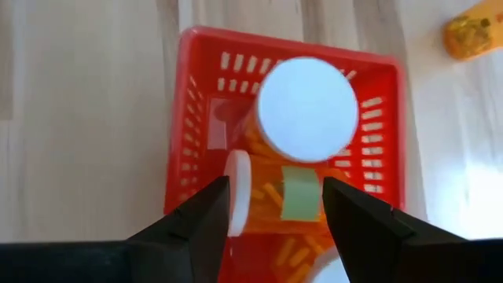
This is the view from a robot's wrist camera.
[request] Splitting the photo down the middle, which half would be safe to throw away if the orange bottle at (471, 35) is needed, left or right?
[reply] Left.
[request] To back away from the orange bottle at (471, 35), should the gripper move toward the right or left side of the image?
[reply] Left.
